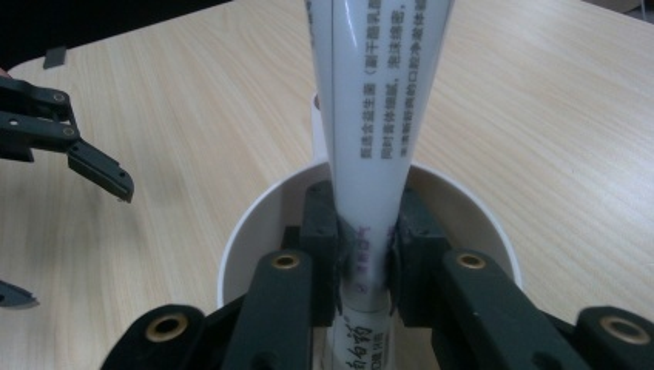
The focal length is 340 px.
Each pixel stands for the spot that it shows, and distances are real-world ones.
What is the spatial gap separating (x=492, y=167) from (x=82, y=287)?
27.0 cm

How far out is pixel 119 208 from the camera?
9.17 inches

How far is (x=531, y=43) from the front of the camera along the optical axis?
12.79 inches

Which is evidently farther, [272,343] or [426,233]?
[426,233]

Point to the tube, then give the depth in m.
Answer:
(370, 122), 0.066 m

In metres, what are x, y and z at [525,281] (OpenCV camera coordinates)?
(0.106, 0.051, 0.177)

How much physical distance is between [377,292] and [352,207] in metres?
0.023

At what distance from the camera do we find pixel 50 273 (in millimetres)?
204

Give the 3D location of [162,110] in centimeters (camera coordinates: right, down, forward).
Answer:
(-14.8, -6.7, 30.2)

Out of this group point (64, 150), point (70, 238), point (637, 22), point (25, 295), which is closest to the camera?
point (25, 295)

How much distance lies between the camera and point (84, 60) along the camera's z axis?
0.375 meters

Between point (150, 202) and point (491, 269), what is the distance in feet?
0.750

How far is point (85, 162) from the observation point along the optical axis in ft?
0.615

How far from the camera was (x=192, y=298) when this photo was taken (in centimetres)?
18.6

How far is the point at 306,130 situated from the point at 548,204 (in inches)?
6.91

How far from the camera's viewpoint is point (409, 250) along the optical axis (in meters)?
0.073

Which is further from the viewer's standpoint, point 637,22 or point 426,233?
point 637,22

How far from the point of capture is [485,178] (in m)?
0.223
